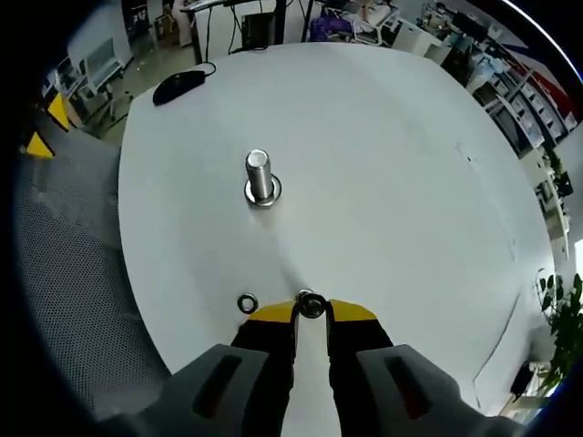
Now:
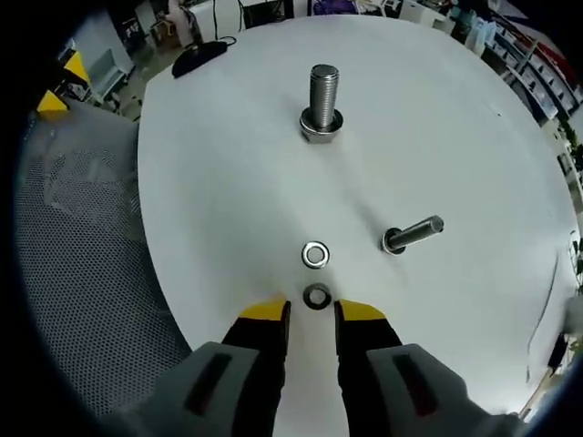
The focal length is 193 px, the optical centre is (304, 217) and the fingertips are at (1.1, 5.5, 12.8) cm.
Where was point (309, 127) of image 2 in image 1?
[251, 197]
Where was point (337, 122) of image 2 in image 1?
[275, 193]
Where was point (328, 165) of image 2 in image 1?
[267, 229]
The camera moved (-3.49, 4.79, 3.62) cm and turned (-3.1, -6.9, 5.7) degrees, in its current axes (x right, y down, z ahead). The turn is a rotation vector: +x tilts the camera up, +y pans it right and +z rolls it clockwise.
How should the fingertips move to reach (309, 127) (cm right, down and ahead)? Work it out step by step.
Match in image 1: (251, 197)
Lens distortion: too large to triangulate
Depth by eye ≈ 14.5 cm
Right of the camera ≈ 0.4 cm
Down from the camera ≈ -7.3 cm
Offset = (right, down, depth) − fingertips = (0.4, -7.3, 14.5) − (1.1, 5.5, 12.8) = (-0.7, -12.8, 1.7) cm
Between the fingers? no
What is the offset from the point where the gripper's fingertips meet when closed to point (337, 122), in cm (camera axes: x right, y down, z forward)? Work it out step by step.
Match in image 1: (275, 193)
Lens distortion: too large to triangulate
Depth by eye ≈ 14.5 cm
Right of the camera ≈ 2.8 cm
Down from the camera ≈ -7.9 cm
Offset = (right, down, depth) − fingertips = (2.8, -7.9, 14.5) − (1.1, 5.5, 12.8) = (1.7, -13.4, 1.7) cm
Between the fingers? no
